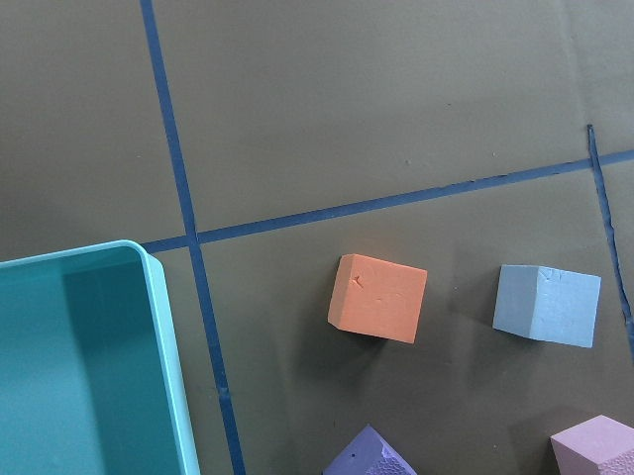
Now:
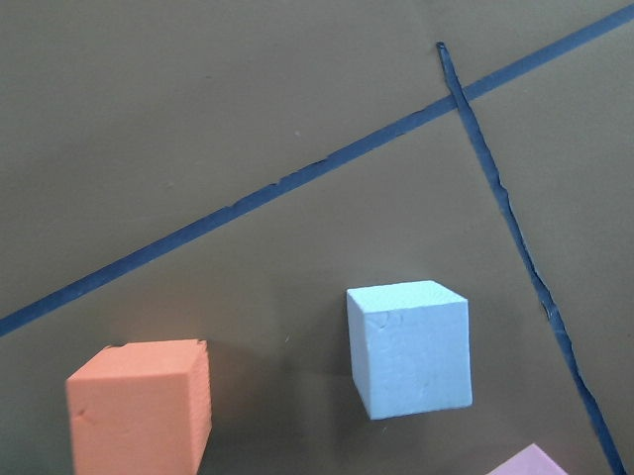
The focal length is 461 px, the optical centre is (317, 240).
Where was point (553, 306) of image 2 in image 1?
[630, 317]
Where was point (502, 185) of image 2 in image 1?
[612, 225]
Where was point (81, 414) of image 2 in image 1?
[356, 278]
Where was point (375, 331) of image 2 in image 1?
[543, 280]
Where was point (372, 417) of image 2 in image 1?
[530, 337]
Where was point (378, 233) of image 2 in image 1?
[529, 232]
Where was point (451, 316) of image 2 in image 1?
[590, 284]
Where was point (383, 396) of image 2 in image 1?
[539, 324]
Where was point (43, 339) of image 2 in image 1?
[300, 239]
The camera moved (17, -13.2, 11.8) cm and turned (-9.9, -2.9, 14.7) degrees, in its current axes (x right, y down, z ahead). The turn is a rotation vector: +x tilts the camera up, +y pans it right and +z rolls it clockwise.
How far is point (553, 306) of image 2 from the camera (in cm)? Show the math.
Same point in image 1: (630, 317)
Lens distortion: small
Corrected for the turn = (630, 317) rotated by (9.9, 2.9, -14.7) degrees = (665, 151)
Shift in y = 151 - 306 = -155 px
Pixels from centre = 151 - 240 = -89 px
Depth = (focal length * move down - pixels from centre * move ahead) / shift = (461 * (-13.2) - (-89) * 11.8) / (-155) = (-6085.2 - (-1050.2)) / (-155) = -5035 / (-155) = 32.5 cm
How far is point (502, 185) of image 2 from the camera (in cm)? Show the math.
Same point in image 1: (612, 225)
Lens distortion: small
Corrected for the turn = (612, 225) rotated by (9.9, 2.9, -14.7) degrees = (632, 59)
Shift in x = 632 - 502 = 130 px
Pixels from centre = 632 - 317 = 315 px
Depth = (focal length * move right - pixels from centre * move ahead) / shift = (461 * 17 - 315 * 11.8) / 130 = (7837 - 3717) / 130 = 4120 / 130 = 31.7 cm
